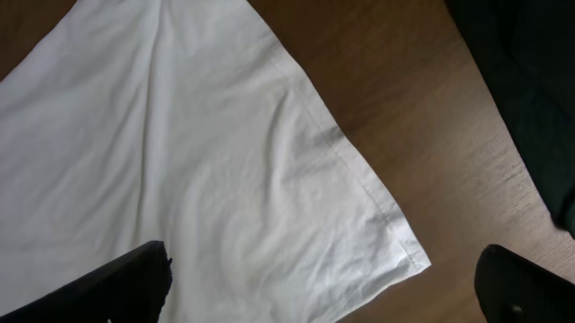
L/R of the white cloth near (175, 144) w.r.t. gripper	left
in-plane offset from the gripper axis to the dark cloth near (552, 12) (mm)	225 to the right, 51 up
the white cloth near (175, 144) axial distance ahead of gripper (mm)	251
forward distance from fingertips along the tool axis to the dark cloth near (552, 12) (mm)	275
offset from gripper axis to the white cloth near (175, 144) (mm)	162 to the left, 83 down
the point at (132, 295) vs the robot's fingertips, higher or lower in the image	lower
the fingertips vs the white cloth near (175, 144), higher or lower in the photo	lower
